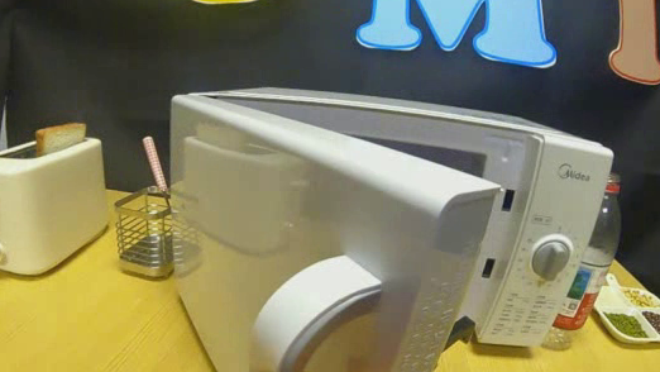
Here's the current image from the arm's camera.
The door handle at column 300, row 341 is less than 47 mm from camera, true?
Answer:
no
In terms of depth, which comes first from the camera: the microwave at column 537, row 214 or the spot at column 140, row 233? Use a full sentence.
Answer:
In this photo, of the microwave at column 537, row 214 and the spot at column 140, row 233, the one closer to the camera is the microwave at column 537, row 214.
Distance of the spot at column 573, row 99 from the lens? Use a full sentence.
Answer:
The distance between the lens and the spot at column 573, row 99 is 620 mm.
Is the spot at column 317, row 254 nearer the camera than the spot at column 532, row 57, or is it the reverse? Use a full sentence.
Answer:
Of the two, the spot at column 317, row 254 and the spot at column 532, row 57, the one nearest the camera is the spot at column 317, row 254.
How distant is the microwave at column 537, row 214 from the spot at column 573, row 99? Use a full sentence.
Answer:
As the crow flies, the spot at column 573, row 99 to the microwave at column 537, row 214 is 437 mm.
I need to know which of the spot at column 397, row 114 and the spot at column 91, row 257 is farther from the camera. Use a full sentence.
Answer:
Depth comparison of the spot at column 397, row 114 and the spot at column 91, row 257: the farther is the spot at column 91, row 257.
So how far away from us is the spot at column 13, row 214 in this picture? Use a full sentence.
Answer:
The distance from the camera to the spot at column 13, row 214 is 372 mm.
